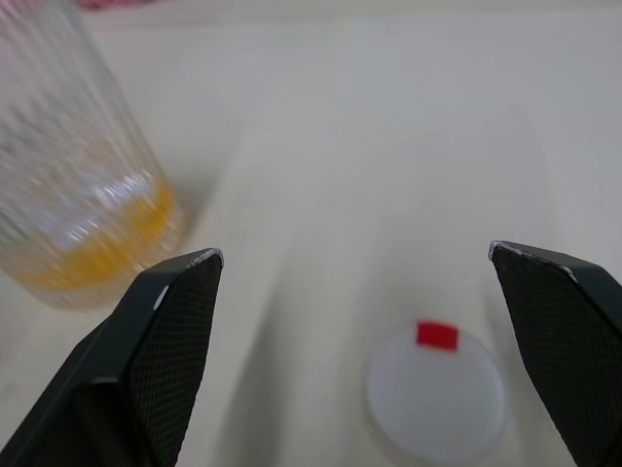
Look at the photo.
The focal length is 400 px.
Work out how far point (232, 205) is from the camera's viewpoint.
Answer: 18.6 cm
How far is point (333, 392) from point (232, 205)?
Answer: 9.8 cm
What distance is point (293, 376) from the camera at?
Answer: 12.8 cm
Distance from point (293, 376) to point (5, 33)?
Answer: 11.9 cm
